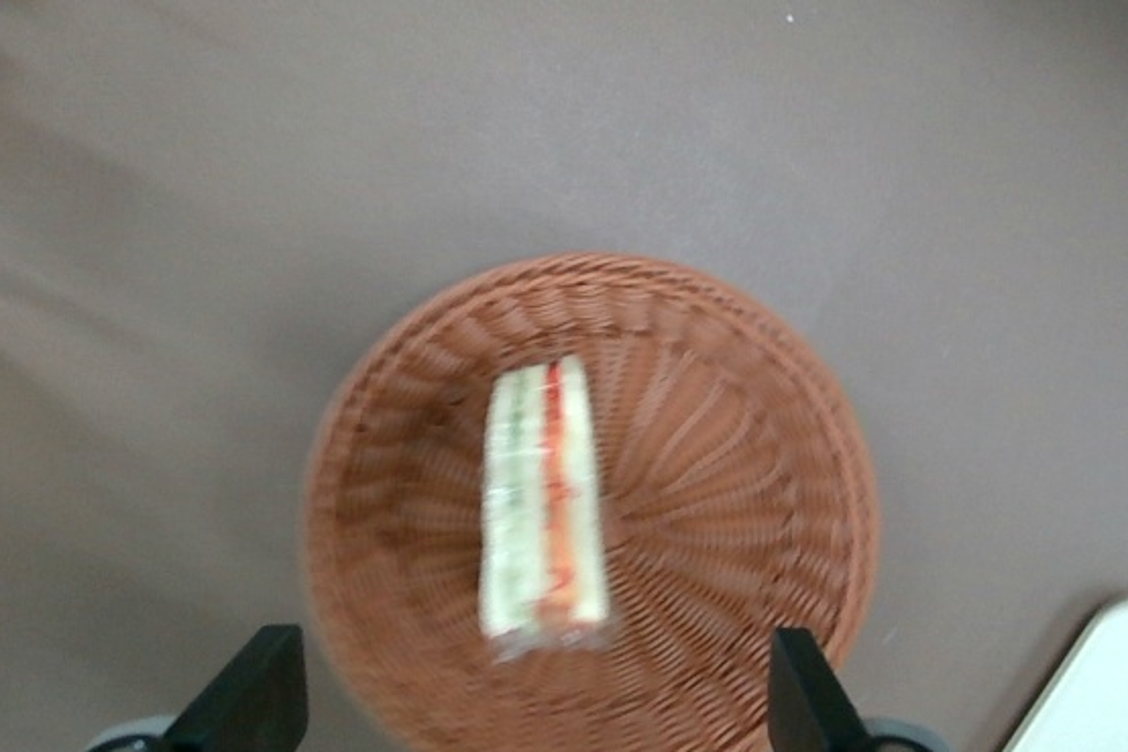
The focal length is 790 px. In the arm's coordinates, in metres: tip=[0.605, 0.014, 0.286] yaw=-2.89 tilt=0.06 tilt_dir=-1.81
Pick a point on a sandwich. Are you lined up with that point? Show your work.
Sandwich: pixel (544, 504)
Where the gripper would land: (562, 445)
Error right in the picture ≈ -0.008 m
Error up in the picture ≈ -0.022 m
Picture right, in the arm's axes = (cos(yaw), sin(yaw)) = (cos(-2.89), sin(-2.89)) = (-0.969, -0.249)
Picture up, in the arm's axes = (-sin(yaw), cos(yaw)) = (0.249, -0.969)
Move = error right × picture right + error up × picture up = -0.008 × (-0.969, -0.249) + (-0.022) × (0.249, -0.969) = (0.002, 0.023) m
Target = tip + move = (0.605, 0.014) + (0.002, 0.023) = (0.607, 0.037) m
Distance to move = √(0.002² + 0.023²) = 0.023 m
Lined up (within 0.02 m)? 0.023 ≥ 0.02, so no
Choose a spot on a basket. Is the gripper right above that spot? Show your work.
Basket: pixel (740, 394)
Where the gripper would land: (562, 445)
Error right in the picture ≈ 0.098 m
Error up in the picture ≈ 0.014 m
Picture right, in the arm's axes = (cos(yaw), sin(yaw)) = (cos(-2.89), sin(-2.89)) = (-0.969, -0.249)
Picture up, in the arm's axes = (-sin(yaw), cos(yaw)) = (0.249, -0.969)
Move = error right × picture right + error up × picture up = 0.098 × (-0.969, -0.249) + 0.014 × (0.249, -0.969) = (-0.091, -0.038) m
Target = tip + move = (0.605, 0.014) + (-0.091, -0.038) = (0.514, -0.024) m
Distance to move = √((-0.091)² + (-0.038)²) = 0.099 m
Lined up (within 0.02 m)? 0.099 ≥ 0.02, so no
